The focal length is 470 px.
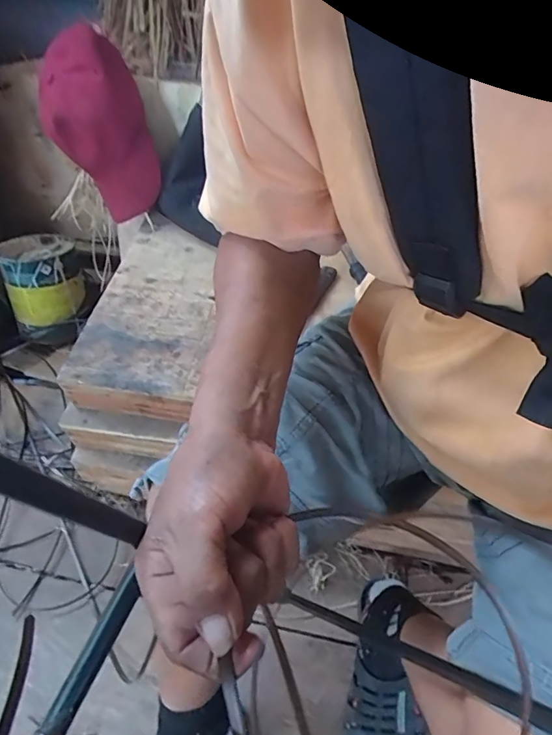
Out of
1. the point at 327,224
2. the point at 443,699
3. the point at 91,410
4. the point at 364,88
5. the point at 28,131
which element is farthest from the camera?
the point at 28,131

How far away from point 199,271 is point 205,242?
5.2 cm

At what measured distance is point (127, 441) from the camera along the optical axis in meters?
0.65

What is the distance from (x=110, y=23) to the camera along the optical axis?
0.81m

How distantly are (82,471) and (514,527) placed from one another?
1.839ft

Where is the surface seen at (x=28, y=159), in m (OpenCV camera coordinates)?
(-0.587, -0.493, 1.116)

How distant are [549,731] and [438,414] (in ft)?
0.68

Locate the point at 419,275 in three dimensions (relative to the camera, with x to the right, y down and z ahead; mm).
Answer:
(89, -57, 293)

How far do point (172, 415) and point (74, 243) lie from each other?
701 millimetres

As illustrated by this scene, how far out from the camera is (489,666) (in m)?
0.35

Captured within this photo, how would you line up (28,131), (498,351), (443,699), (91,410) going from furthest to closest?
(28,131)
(91,410)
(443,699)
(498,351)

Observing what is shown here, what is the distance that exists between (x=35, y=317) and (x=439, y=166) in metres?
1.05

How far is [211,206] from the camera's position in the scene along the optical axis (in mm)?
350

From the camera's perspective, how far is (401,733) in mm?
586

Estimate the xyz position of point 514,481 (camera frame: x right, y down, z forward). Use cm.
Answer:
(17.3, 8.2, 34.1)

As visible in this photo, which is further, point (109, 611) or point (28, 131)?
point (28, 131)

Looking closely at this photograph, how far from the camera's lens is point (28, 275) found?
101.0cm

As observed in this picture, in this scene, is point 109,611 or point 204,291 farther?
point 204,291

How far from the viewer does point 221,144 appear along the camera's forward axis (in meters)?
0.29

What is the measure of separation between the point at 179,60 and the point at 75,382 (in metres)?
0.60

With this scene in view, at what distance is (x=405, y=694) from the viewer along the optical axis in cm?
59.2

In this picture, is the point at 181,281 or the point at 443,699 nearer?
the point at 443,699

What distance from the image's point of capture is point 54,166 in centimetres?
117.5
